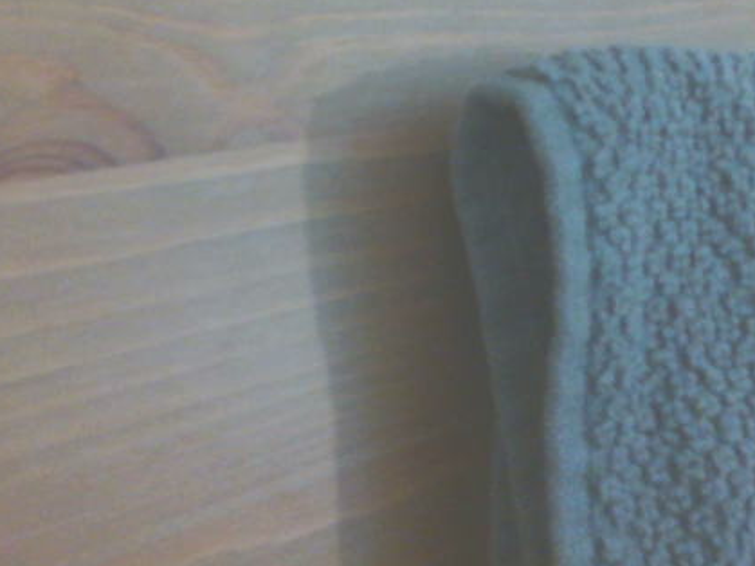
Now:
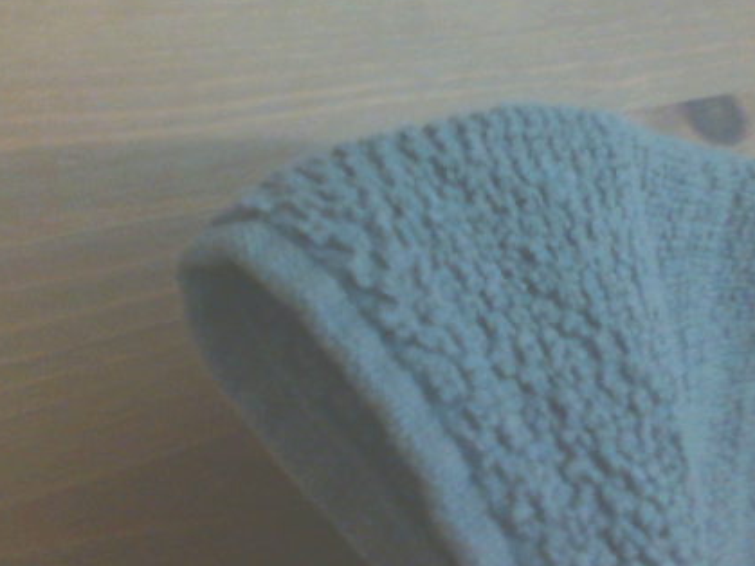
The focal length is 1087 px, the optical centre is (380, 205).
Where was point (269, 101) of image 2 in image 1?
[682, 9]
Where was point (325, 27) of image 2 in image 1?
out of view
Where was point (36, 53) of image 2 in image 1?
out of view
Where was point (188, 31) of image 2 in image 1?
out of view
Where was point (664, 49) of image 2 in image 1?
out of view
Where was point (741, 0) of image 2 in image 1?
out of view
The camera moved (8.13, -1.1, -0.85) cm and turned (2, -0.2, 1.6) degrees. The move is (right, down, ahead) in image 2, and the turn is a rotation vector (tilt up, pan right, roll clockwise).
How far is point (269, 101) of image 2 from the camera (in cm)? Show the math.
In image 1: (682, 9)
Lens distortion: small
With the camera's turn undone = (682, 9) rotated by (-2, 0.2, -1.6) degrees = (679, 39)
Disparity in x = 679 - 269 = 410 px
Pixels from centre = 679 - 380 = 299 px
Depth = (focal length · move right - pixels from centre · move ahead) / disparity = (1087 · 8.13 - 299 · (-0.85)) / 410 = (8837.31 - (-254.15)) / 410 = 9091.46 / 410 = 22.2 cm
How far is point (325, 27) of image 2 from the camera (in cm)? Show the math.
In image 1: out of view, so can't triangulate
Depth by eye ≈ 23.4 cm
